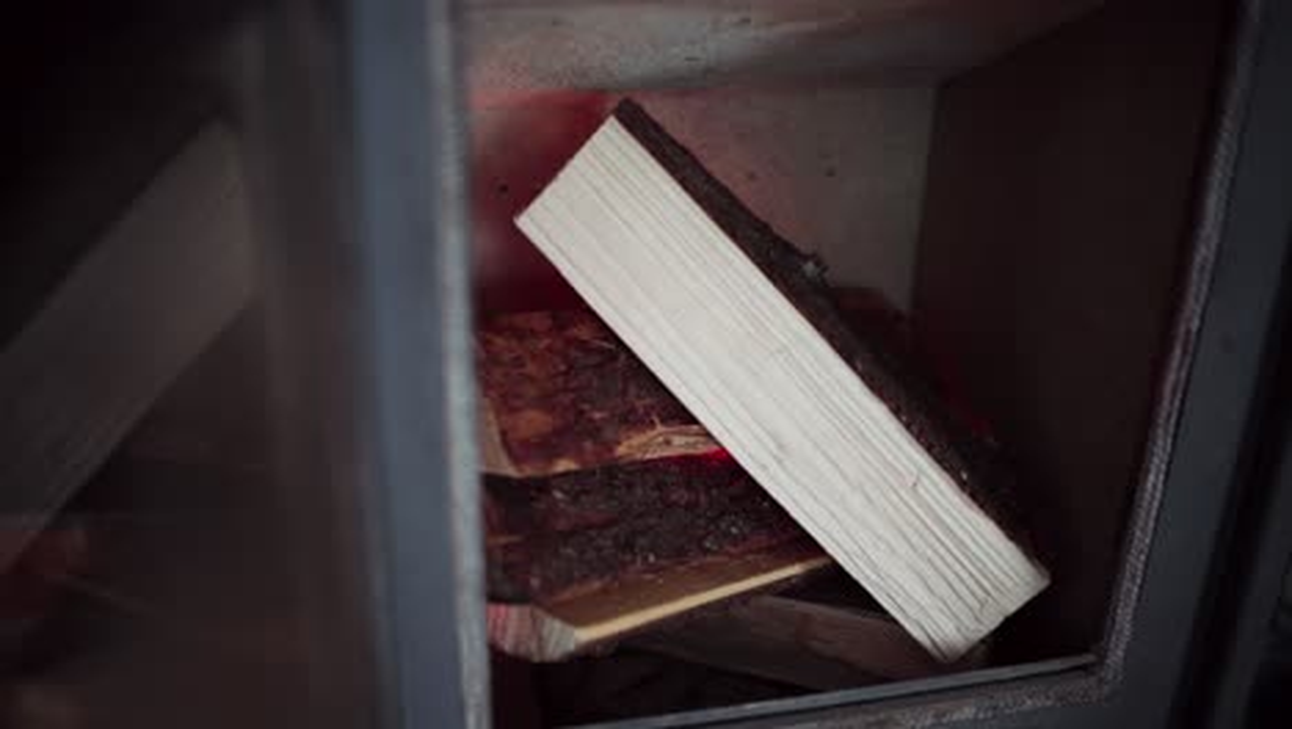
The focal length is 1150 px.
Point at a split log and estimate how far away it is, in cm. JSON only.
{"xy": [782, 379], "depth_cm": 50.9}
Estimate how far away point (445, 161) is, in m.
0.380
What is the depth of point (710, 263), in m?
0.498
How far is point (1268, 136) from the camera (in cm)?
44.3
